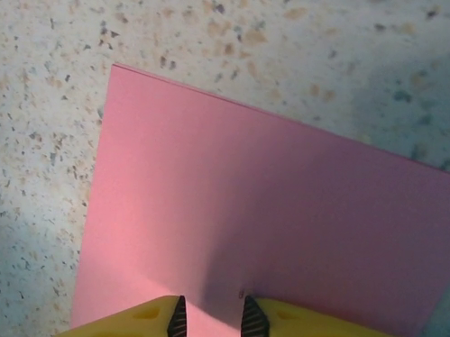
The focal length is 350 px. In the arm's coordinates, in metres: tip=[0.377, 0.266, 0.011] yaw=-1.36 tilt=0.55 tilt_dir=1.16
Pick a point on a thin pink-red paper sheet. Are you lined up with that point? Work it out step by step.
Thin pink-red paper sheet: pixel (223, 198)
Going straight down, the gripper lands at: (223, 307)
Offset right in the picture ~ 0.000 m
Offset up in the picture ~ 0.031 m
Picture right, in the arm's axes = (cos(yaw), sin(yaw)) = (cos(-1.36), sin(-1.36)) = (0.209, -0.978)
Picture up, in the arm's axes = (-sin(yaw), cos(yaw)) = (0.978, 0.209)
Move = offset right * picture right + offset up * picture up = 0.000 * (0.209, -0.978) + 0.031 * (0.978, 0.209) = (0.030, 0.006) m
Goal = tip + move = (0.377, 0.266) + (0.030, 0.006) = (0.407, 0.272) m
Distance to move = sqrt(0.030**2 + 0.006**2) = 0.031 m
Lined up (within 0.02 m)? 0.031 >= 0.02, so no
